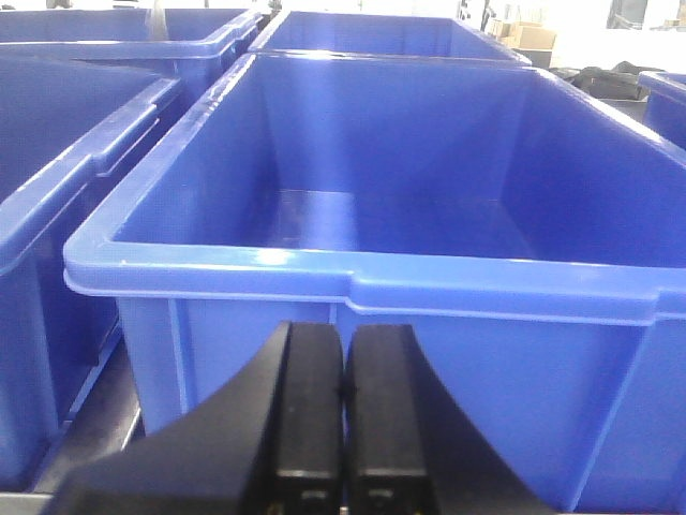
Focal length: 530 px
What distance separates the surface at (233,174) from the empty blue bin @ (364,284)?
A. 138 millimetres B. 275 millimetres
B. 275 millimetres
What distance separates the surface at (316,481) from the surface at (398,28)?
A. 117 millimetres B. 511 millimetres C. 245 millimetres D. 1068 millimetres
D. 1068 millimetres
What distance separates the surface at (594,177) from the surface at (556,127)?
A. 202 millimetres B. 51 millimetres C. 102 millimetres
C. 102 millimetres
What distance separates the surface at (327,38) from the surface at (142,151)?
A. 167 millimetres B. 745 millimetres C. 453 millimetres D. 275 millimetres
B. 745 millimetres
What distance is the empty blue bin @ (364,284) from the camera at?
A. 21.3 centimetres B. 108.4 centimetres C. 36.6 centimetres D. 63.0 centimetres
A. 21.3 centimetres
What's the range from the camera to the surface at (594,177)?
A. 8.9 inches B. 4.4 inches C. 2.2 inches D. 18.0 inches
D. 18.0 inches
